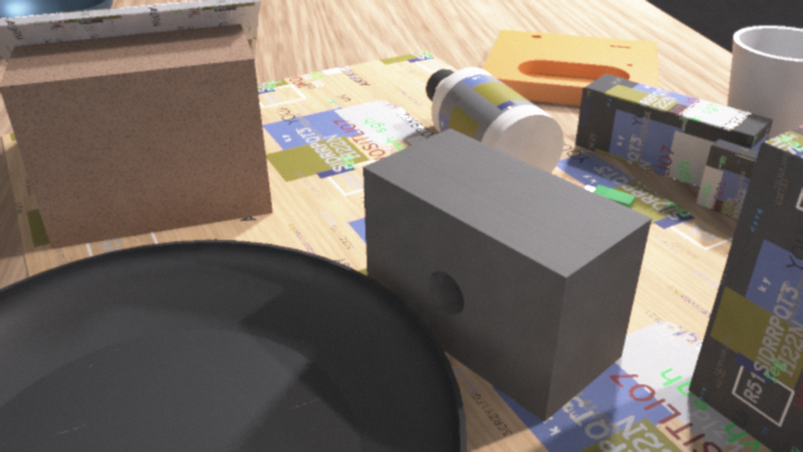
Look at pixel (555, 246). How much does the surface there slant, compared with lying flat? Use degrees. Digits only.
0
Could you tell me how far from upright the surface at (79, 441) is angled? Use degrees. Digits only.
90
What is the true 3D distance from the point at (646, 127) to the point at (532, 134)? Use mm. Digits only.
93
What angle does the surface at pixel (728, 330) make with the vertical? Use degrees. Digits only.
0
